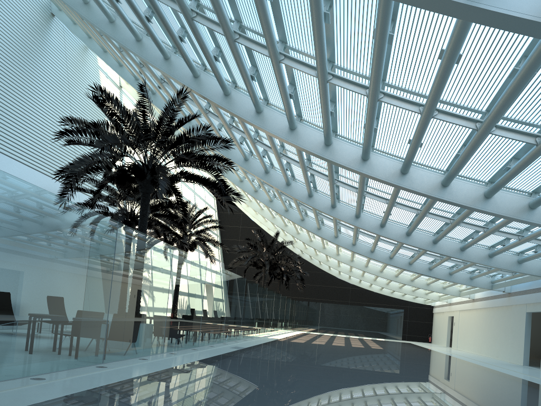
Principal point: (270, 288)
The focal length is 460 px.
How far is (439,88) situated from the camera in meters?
6.73

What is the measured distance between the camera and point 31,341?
21.3 ft

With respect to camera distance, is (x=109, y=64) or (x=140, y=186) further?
(x=109, y=64)

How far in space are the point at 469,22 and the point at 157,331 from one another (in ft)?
27.8

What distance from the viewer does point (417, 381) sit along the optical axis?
1049cm

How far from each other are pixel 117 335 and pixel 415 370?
8422 mm

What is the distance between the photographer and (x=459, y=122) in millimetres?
7676

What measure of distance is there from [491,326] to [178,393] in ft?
71.3

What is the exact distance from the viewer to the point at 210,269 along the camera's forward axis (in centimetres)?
1457

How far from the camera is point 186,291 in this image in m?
12.6

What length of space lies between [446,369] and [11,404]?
12736 millimetres

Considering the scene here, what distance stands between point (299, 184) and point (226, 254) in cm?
2654

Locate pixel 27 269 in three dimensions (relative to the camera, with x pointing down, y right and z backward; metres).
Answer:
(-0.27, -3.31, -6.29)

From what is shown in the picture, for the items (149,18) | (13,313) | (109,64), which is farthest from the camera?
(109,64)

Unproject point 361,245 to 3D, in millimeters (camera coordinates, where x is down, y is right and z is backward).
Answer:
(-2157, 4471, -22730)

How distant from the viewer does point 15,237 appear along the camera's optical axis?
6.00m

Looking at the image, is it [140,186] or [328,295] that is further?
[328,295]

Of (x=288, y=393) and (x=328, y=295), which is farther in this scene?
(x=328, y=295)

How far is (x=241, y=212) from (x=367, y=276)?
14.7 m

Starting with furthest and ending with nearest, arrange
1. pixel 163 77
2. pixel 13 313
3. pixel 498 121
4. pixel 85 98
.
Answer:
pixel 85 98 > pixel 163 77 > pixel 498 121 > pixel 13 313

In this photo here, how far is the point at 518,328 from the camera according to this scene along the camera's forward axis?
20.2 m

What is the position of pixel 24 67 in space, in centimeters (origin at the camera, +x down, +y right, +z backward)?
(-818, -911, -1702)

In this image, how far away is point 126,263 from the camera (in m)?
9.04
